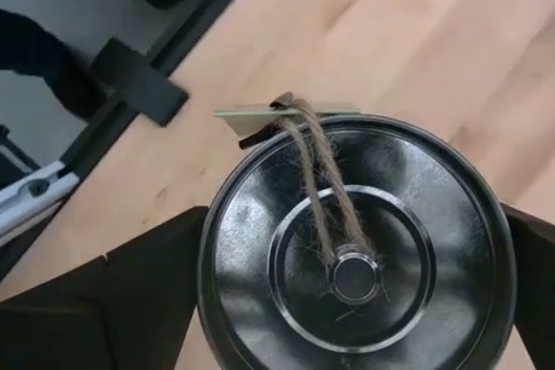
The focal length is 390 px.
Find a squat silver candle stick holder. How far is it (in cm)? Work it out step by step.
Location: (356, 255)
Opposite edges: (203, 232), (509, 232)
Apparent size = 509 - 203 = 306 px
Physical size ≈ 7.1 cm
Depth = focal length * physical size / apparent size = 390 * 7.1 / 306 = 9.0 cm
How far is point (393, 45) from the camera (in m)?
0.229
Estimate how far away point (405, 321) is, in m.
0.092
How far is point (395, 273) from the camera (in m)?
0.093
